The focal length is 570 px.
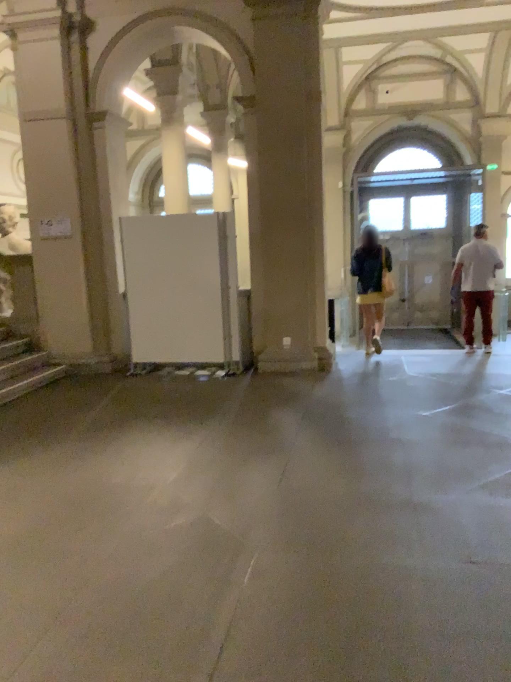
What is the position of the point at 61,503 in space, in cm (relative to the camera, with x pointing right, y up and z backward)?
(-119, -100, -346)

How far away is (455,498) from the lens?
330 cm

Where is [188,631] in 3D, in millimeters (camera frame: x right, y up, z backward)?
(-269, -1161, -2258)

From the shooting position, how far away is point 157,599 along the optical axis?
2471 mm

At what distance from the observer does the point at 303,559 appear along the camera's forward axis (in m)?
2.73

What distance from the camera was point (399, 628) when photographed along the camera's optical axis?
7.29 ft

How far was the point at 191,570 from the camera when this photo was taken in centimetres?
269

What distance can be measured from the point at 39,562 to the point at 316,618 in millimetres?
1402

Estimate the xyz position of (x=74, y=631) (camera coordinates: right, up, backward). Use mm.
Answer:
(-732, -1174, -2283)

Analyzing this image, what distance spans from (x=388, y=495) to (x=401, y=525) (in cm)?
36

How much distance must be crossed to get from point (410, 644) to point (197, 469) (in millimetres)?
2065

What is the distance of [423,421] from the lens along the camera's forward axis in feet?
15.5

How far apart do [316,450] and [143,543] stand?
1.63 metres

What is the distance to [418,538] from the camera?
2881 millimetres

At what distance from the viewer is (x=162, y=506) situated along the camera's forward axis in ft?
11.1

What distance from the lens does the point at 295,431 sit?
4.65 m
